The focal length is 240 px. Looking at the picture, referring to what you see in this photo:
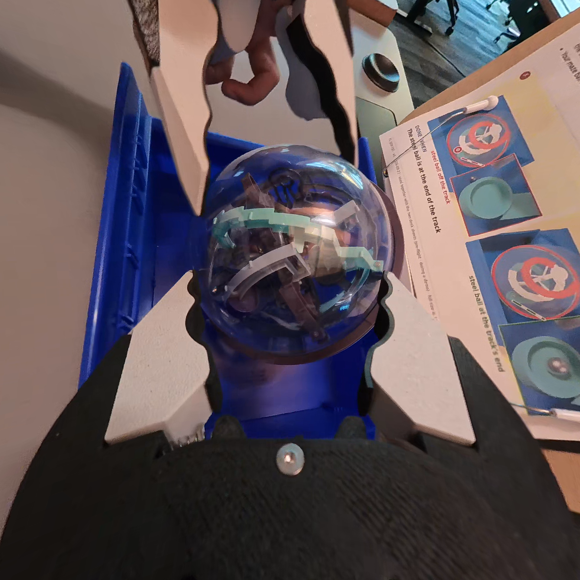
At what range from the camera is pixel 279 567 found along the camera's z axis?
0.037 meters

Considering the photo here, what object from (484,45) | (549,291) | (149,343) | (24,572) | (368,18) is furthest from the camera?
(484,45)

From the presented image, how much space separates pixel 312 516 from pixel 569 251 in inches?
8.97

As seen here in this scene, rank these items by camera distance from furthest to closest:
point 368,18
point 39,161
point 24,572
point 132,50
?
point 368,18 → point 132,50 → point 39,161 → point 24,572

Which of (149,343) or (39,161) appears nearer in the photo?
(149,343)

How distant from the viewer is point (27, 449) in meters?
0.173

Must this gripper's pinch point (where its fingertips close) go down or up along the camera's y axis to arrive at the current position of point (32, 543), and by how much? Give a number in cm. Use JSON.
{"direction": "down", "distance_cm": 5.8}

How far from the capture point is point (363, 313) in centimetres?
14.7

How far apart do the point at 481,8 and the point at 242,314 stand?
18.490ft

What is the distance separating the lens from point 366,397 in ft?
0.241

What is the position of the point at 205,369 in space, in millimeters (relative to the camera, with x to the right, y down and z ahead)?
(-25, 24, 73)

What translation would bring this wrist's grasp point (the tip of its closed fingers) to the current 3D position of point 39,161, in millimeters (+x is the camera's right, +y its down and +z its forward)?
(-234, -106, 74)

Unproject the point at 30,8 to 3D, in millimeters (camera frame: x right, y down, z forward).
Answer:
(-282, -306, 264)

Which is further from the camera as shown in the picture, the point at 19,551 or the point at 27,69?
the point at 27,69

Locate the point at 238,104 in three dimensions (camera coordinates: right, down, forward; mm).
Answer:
(-71, -256, 336)

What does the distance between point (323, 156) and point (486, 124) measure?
168 mm

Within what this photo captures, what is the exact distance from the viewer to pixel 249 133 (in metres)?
0.329

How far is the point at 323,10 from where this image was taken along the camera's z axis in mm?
137

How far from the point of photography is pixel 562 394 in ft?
0.497

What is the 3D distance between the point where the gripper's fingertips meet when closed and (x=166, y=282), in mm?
144

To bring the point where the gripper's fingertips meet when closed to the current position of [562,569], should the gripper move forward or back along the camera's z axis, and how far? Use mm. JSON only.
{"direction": "back", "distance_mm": 113}

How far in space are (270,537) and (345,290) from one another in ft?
0.364

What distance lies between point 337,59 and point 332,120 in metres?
0.032

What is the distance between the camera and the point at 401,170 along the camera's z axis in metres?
0.234

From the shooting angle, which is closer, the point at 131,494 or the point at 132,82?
the point at 131,494

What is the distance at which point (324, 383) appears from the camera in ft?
0.869

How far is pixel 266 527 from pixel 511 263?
225 millimetres
